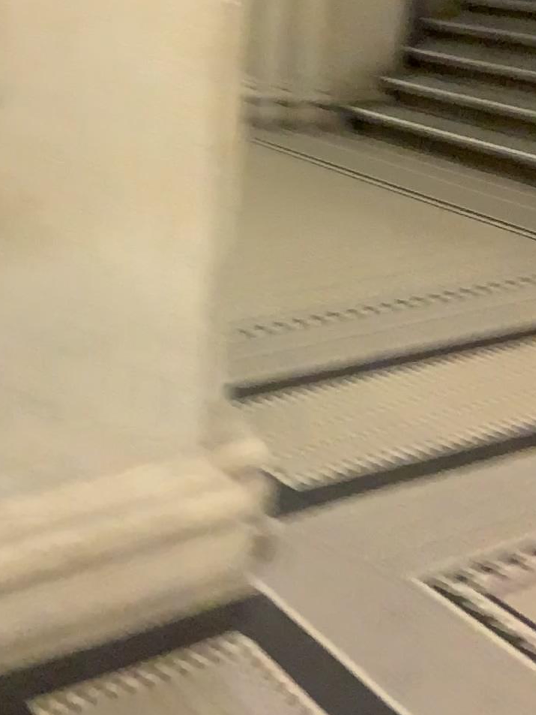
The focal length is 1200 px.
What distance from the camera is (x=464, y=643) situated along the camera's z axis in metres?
2.53

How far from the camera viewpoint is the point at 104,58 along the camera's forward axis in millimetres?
2136

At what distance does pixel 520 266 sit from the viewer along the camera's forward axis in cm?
498

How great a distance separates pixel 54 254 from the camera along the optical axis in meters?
2.22

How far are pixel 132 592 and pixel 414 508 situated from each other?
2.81 feet

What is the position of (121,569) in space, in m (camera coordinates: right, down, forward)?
(-0.30, 0.42, 2.46)

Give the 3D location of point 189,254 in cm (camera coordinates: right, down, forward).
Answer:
(-16, -20, 239)

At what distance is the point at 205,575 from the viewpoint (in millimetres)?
2563

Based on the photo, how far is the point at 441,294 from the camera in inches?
180

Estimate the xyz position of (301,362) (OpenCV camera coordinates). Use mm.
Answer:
(105, 12, 3869)

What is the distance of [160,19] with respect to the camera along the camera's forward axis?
2.17 metres

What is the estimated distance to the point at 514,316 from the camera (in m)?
4.41

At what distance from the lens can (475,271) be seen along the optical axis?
192 inches
